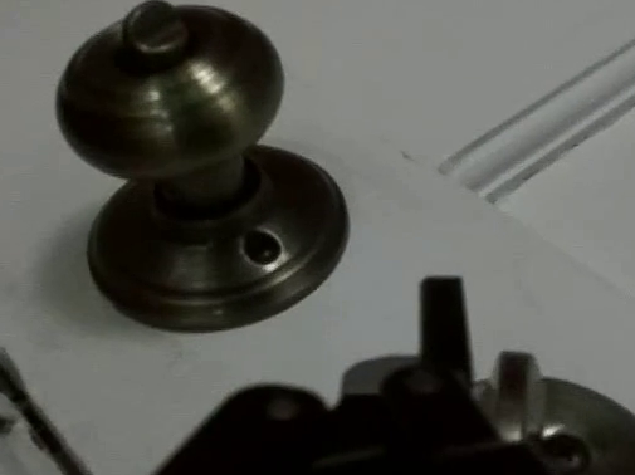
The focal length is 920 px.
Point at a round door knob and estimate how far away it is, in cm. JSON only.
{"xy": [220, 228], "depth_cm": 23.1}
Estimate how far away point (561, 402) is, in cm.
19.6
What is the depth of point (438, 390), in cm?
12.2
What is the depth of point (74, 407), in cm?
21.3
